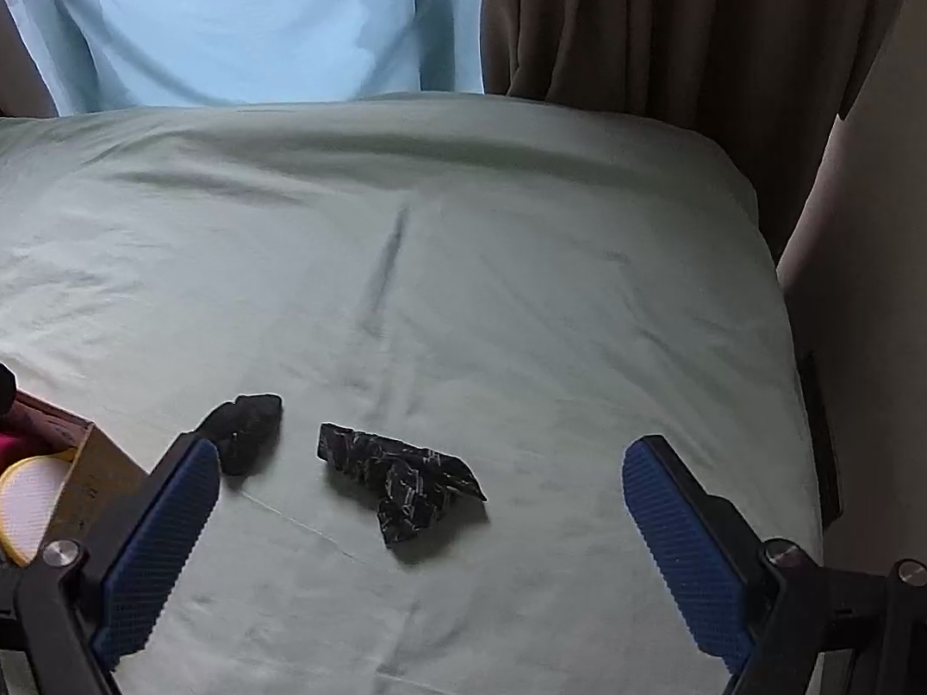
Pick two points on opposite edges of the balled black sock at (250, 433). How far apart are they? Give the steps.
True span ~ 5.4 cm
Edges: (226, 402), (267, 456)
Span in the image = sqrt((267 - 226)**2 + (456 - 402)**2) = 68 px
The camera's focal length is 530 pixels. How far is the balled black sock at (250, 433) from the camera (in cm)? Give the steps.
Distance from the camera = focal length * true span / span in the image = 530 * 5.4 / 68 = 42.1 cm
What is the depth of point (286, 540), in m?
0.355
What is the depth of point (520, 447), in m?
0.393
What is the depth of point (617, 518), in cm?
34.3
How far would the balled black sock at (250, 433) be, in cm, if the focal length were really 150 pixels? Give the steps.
Distance from the camera = focal length * true span / span in the image = 150 * 5.4 / 68 = 11.9 cm
